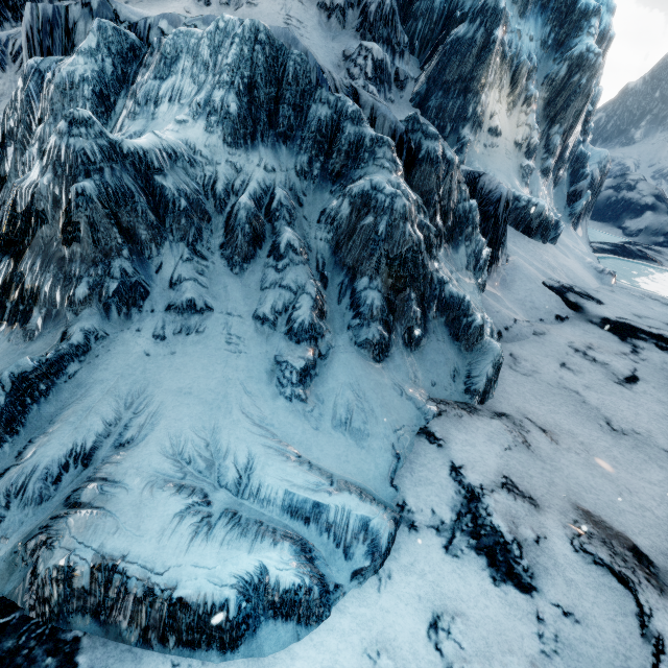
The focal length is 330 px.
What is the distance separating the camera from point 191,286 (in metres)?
4.80

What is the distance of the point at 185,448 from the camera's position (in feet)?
11.9

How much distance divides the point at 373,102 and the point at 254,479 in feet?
25.3

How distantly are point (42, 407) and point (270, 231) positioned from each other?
385cm

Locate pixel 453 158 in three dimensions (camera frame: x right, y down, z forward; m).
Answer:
(2.84, -4.18, 7.95)

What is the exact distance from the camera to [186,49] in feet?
19.9

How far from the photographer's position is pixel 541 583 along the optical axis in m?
3.62

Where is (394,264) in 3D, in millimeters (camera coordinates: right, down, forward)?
(1038, -1201, 5777)

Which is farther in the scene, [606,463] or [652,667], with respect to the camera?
[606,463]

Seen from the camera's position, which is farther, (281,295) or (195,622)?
(281,295)

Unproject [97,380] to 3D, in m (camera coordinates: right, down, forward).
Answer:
(-2.81, 0.55, 3.97)

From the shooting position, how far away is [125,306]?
444 centimetres

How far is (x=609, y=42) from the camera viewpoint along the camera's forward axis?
18.6 metres

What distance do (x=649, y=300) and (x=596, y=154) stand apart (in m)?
11.5

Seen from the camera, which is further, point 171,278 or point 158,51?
point 158,51

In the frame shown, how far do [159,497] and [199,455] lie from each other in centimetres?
58

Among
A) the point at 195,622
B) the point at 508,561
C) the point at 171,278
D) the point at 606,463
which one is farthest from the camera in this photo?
the point at 606,463

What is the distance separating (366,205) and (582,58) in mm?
19052

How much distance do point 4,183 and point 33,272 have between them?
13.0 feet

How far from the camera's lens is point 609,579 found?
3740mm

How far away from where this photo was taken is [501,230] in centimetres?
1046

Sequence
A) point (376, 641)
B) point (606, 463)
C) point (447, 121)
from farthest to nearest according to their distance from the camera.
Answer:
point (447, 121) → point (606, 463) → point (376, 641)

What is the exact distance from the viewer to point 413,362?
608cm
